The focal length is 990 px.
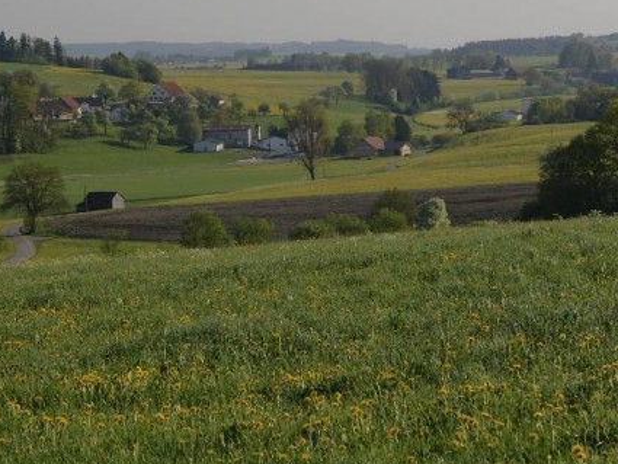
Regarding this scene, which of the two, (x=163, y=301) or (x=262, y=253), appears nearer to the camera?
(x=163, y=301)

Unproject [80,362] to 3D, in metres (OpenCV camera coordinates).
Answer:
(-2.77, 1.60, 12.35)

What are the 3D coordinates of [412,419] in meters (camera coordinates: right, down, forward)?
(0.86, 1.56, 8.22)

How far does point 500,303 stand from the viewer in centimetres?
1278

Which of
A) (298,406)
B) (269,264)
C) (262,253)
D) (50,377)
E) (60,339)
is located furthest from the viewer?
(262,253)

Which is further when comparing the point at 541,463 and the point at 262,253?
the point at 262,253

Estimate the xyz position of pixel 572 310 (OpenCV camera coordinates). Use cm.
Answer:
(311, 93, 1153)

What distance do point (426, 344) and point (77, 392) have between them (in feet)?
12.5

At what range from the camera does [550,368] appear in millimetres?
9267

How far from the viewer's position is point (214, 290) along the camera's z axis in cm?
1721

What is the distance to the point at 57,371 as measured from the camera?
39.1 ft

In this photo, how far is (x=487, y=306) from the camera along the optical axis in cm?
1259

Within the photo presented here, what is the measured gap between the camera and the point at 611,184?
71278 millimetres

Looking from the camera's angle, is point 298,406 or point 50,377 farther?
point 50,377

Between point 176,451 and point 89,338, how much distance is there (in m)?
6.15

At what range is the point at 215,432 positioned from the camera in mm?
8492

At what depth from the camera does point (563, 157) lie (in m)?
73.6

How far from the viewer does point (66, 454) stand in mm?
8423

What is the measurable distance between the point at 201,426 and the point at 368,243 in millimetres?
15450

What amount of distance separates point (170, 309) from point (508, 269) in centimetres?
529

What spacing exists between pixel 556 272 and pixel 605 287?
5.03ft

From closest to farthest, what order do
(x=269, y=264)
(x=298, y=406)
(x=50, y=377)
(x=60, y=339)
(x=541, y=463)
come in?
(x=541, y=463)
(x=298, y=406)
(x=50, y=377)
(x=60, y=339)
(x=269, y=264)

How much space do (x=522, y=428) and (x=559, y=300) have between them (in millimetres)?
5162
